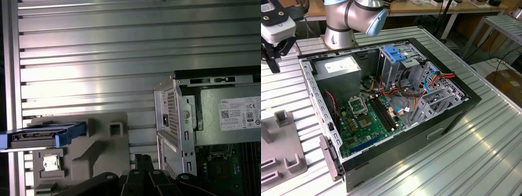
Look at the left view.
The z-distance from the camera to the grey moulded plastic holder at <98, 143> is 35.6 cm.
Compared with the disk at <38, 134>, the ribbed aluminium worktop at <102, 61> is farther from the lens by 15.9 cm.
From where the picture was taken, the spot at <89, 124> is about 33.6 cm away.
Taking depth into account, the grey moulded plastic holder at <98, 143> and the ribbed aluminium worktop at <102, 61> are 18.7 cm apart.
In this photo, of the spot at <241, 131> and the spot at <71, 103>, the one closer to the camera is the spot at <241, 131>.
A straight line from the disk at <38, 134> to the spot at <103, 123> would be 16.2 cm long.
